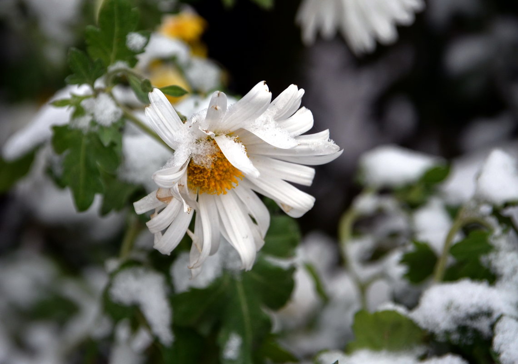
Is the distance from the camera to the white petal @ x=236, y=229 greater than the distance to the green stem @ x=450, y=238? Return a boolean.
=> False
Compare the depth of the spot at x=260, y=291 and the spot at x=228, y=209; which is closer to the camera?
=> spot at x=228, y=209
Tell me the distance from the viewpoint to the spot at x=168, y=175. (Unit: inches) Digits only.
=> 6.7
